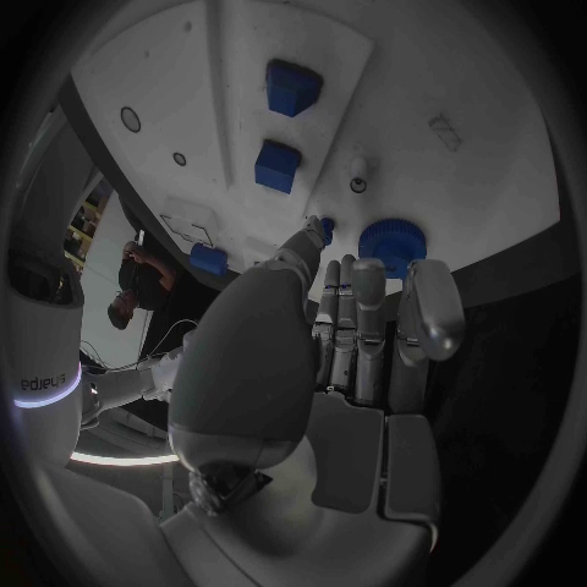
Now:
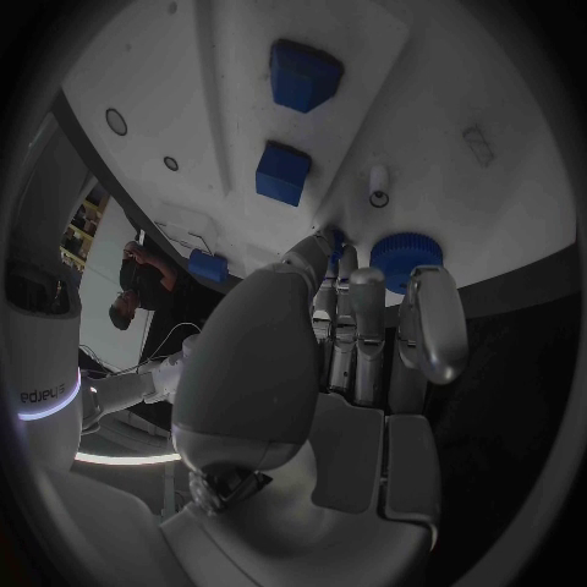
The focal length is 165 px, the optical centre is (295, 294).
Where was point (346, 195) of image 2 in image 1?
[333, 185]
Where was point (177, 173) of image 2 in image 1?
[185, 167]
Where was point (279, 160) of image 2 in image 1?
[274, 156]
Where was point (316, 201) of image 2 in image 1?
[306, 191]
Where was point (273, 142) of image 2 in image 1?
[269, 140]
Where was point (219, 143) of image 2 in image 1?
[223, 142]
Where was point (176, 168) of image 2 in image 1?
[184, 163]
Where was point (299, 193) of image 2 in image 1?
[291, 183]
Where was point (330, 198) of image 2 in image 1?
[320, 189]
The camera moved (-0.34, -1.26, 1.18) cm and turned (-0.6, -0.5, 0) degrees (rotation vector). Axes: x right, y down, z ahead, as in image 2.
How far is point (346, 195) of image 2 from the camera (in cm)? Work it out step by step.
In image 1: (333, 185)
Lens distortion: too large to triangulate
Estimated depth ~ 8.6 cm
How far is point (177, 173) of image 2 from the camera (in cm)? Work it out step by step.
In image 1: (185, 167)
Lens distortion: too large to triangulate
Estimated depth ~ 8.5 cm
